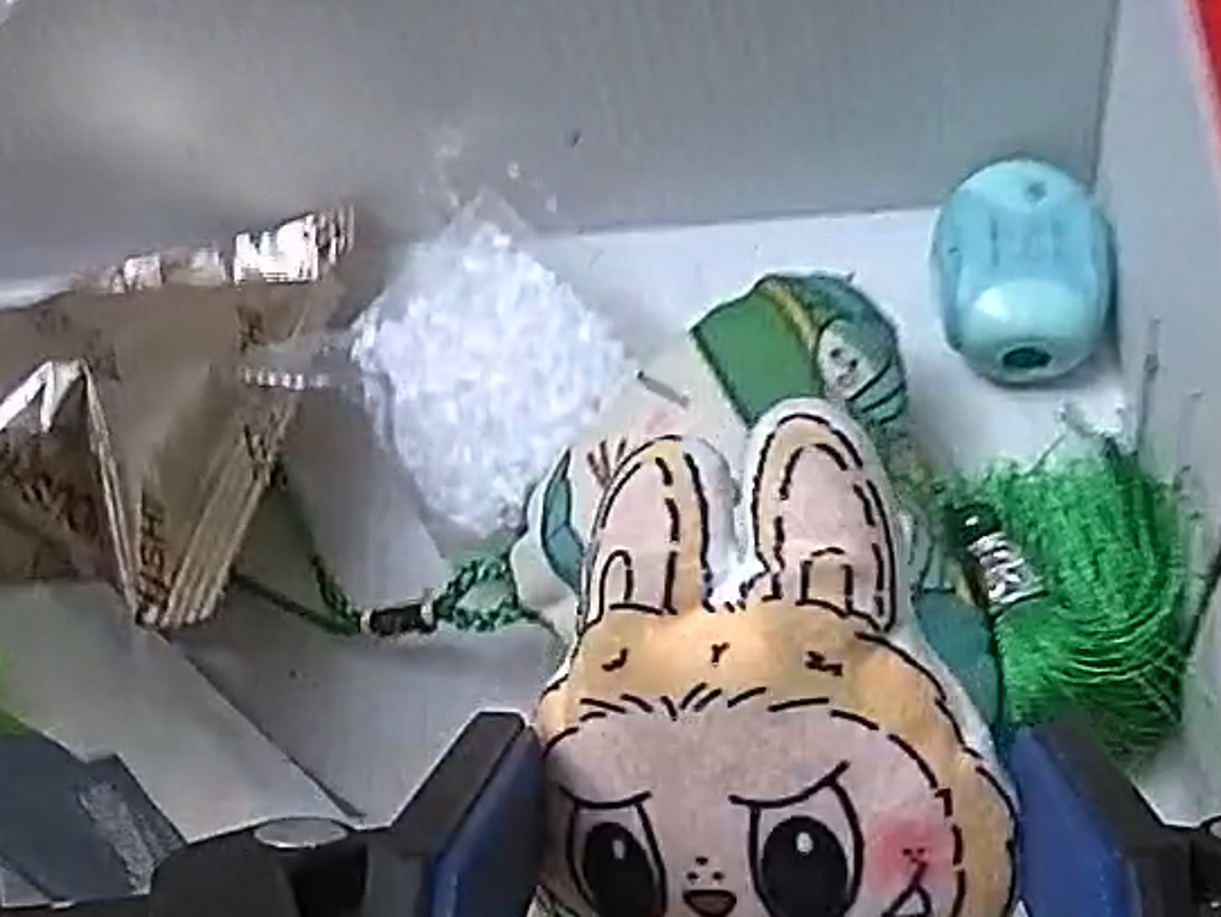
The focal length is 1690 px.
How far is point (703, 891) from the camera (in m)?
0.133
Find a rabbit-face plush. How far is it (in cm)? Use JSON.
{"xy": [771, 776], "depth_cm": 13.3}
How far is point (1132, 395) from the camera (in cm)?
27.2
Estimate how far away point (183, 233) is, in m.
0.301
